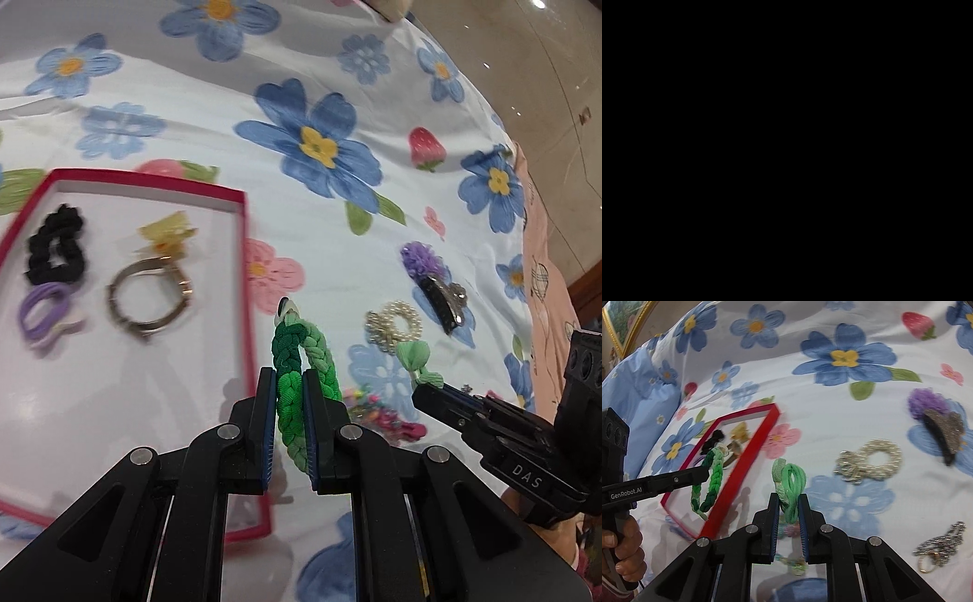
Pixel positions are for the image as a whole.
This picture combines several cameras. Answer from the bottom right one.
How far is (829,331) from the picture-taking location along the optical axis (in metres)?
0.36

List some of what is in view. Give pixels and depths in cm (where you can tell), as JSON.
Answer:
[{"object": "floral bedsheet", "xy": [809, 407], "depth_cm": 29.9}, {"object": "light green hair tie", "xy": [791, 488]}]

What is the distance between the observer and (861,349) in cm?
34.4

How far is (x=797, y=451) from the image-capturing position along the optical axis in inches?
9.74

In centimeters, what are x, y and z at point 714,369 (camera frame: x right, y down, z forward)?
(-29.2, -33.0, 53.8)

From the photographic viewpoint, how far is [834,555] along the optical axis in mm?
57

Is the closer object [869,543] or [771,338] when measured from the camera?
[869,543]

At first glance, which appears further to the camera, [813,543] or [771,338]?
[771,338]

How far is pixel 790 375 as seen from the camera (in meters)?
0.40

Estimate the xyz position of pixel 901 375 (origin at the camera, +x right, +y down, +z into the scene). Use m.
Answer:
(0.254, -0.172, 0.264)

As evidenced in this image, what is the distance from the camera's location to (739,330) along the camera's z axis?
40.5cm

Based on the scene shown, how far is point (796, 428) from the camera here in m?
0.28

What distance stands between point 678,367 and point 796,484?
2.612 ft

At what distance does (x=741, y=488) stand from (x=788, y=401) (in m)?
0.21

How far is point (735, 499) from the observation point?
0.23 m

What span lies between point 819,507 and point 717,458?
0.13 metres

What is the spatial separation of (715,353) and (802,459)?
1.770ft

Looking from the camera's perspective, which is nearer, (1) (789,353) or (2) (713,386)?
(1) (789,353)
